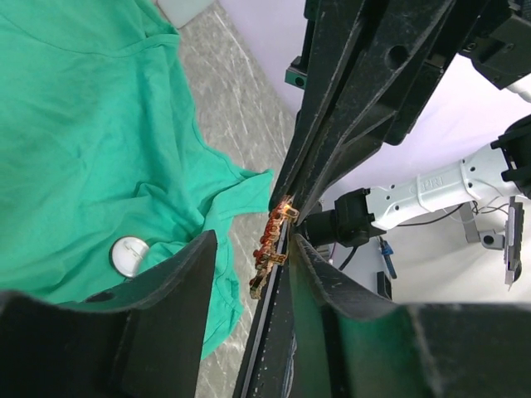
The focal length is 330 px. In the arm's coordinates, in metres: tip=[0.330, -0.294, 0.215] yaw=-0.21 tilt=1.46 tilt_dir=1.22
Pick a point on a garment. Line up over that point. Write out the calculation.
Garment: at (108, 161)
Going straight down, the gripper lands at: (66, 293)
Gap right in the image ~ 0.004 m
Gap up in the image ~ 0.132 m
Image right, in the arm's axes = (cos(yaw), sin(yaw)) = (cos(-0.21), sin(-0.21)) = (0.978, -0.208)
Image up, in the arm's axes = (-sin(yaw), cos(yaw)) = (0.208, 0.978)
Move = gap right * image right + gap up * image up = 0.004 * (0.978, -0.208) + 0.132 * (0.208, 0.978) = (0.031, 0.128) m
Target = tip + move = (0.330, -0.294) + (0.031, 0.128) = (0.361, -0.166) m
Distance to move = sqrt(0.031**2 + 0.128**2) = 0.132 m
Lined up before moving (within 0.02 m)? 0.132 >= 0.02, so no
